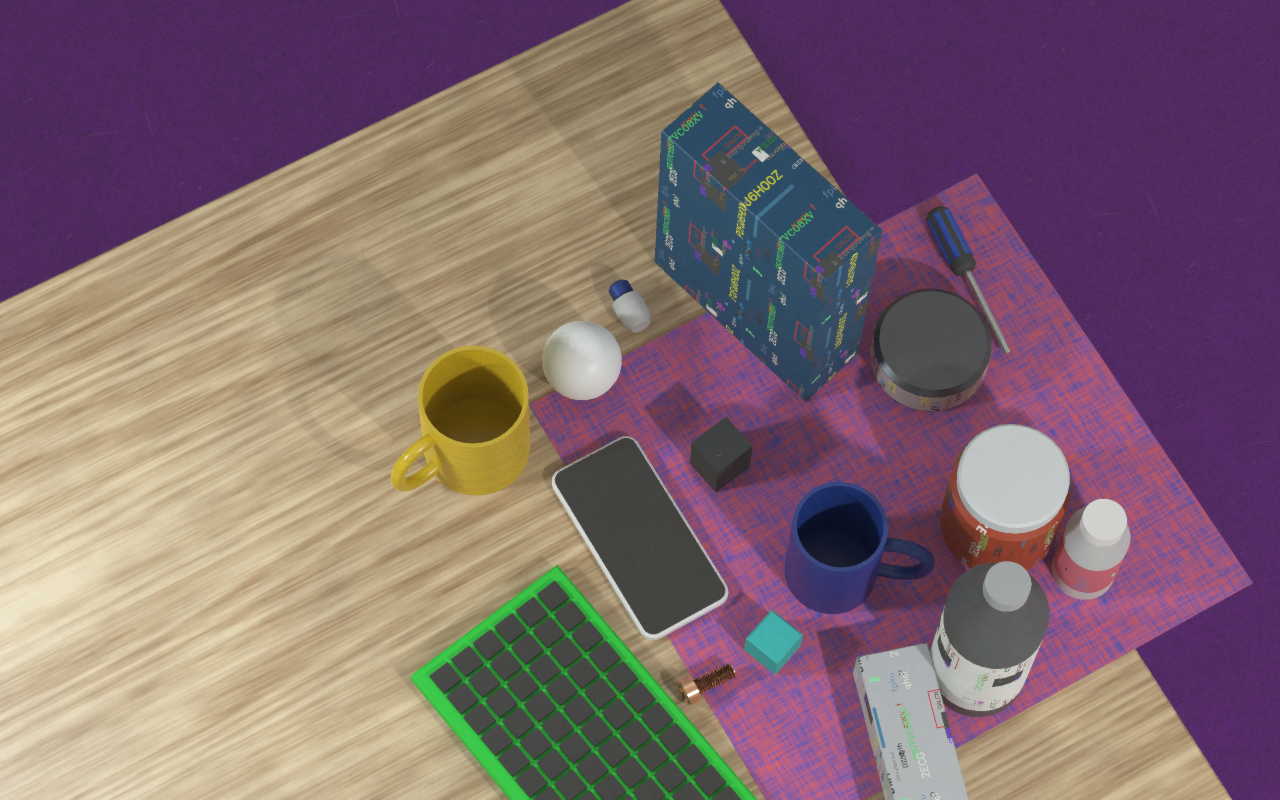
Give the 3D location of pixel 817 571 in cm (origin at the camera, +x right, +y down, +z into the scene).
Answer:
(12.1, 11.7, 221.8)

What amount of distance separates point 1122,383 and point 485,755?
1.199 meters

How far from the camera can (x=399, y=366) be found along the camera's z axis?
2.356 metres

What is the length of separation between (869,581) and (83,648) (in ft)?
1.799

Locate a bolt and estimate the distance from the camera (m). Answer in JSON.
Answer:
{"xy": [704, 683], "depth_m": 2.253}

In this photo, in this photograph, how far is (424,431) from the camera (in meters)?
2.264

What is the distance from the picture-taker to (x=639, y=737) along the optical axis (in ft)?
7.333

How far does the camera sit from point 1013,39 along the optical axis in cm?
339.1

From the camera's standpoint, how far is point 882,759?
2215 millimetres

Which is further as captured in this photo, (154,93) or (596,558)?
(154,93)

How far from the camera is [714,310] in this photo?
2362mm

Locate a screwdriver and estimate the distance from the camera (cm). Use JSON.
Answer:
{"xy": [961, 261], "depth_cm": 237.4}

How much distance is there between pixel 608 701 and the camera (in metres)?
2.245

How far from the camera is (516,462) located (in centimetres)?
229.6

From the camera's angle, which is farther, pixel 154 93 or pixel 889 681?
pixel 154 93

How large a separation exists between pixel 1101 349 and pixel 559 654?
1.150 m

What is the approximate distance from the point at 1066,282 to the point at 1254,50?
0.339 m

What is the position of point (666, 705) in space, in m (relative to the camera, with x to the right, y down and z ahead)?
(0.018, 0.211, 2.247)
